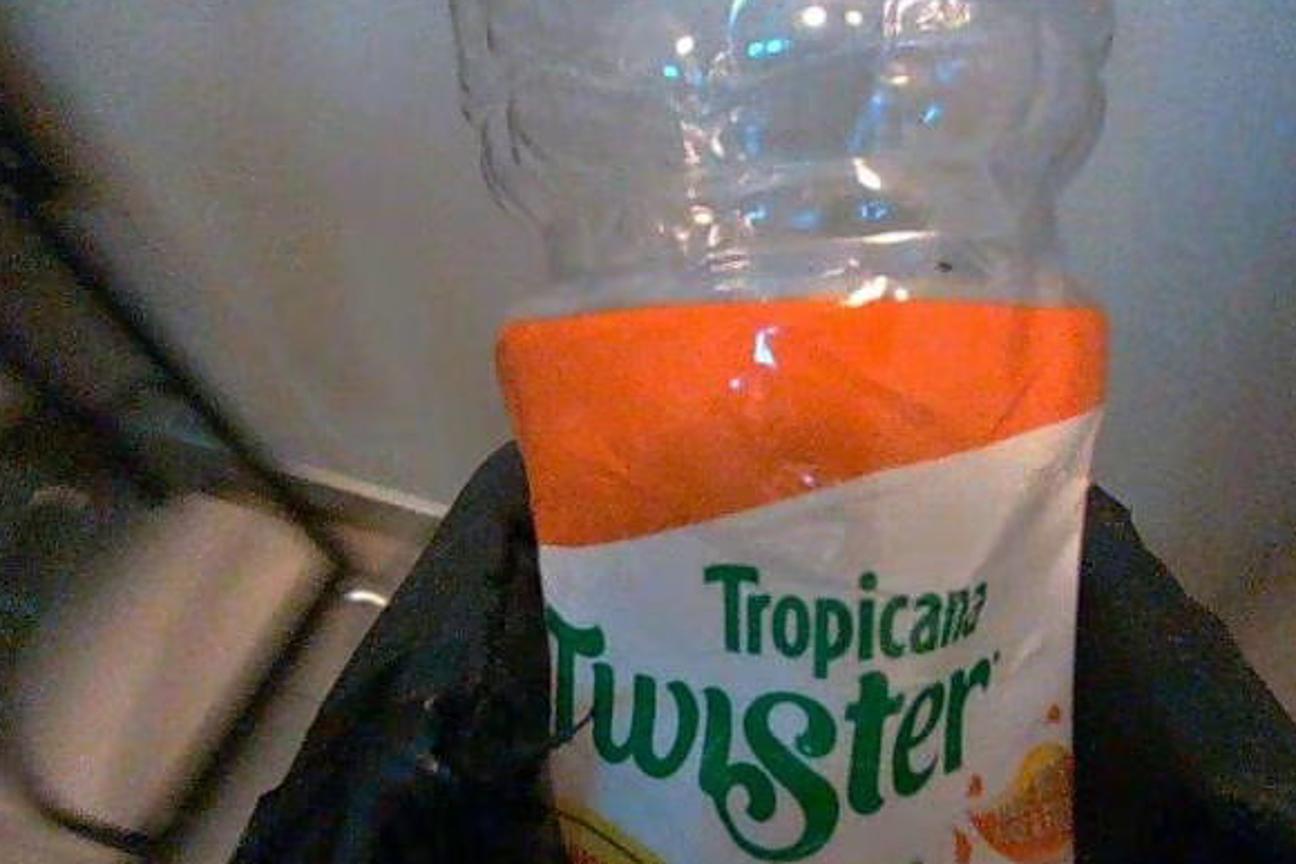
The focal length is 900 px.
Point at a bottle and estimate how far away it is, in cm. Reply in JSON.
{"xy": [778, 376], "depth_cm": 5.8}
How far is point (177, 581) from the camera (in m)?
0.92
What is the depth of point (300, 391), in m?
0.80
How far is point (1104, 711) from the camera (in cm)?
6.3
